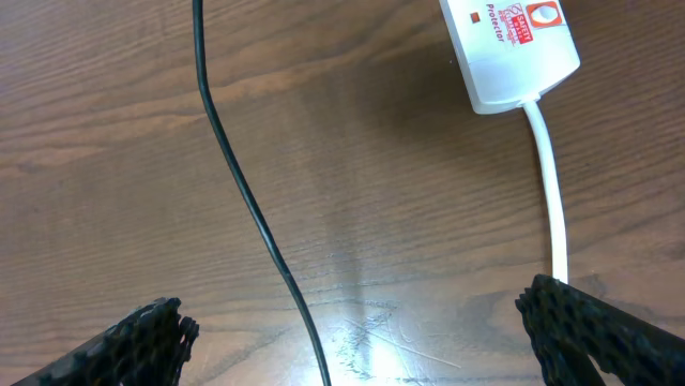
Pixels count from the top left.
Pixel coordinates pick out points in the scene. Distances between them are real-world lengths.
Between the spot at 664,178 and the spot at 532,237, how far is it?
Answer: approx 0.085 meters
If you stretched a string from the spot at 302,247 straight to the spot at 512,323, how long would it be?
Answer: That's roughly 0.153 meters.
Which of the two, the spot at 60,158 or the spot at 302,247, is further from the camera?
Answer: The spot at 60,158 sits farther back.
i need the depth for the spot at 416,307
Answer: Around 0.241 meters.
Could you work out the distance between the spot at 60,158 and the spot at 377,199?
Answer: The distance is about 0.297 meters.
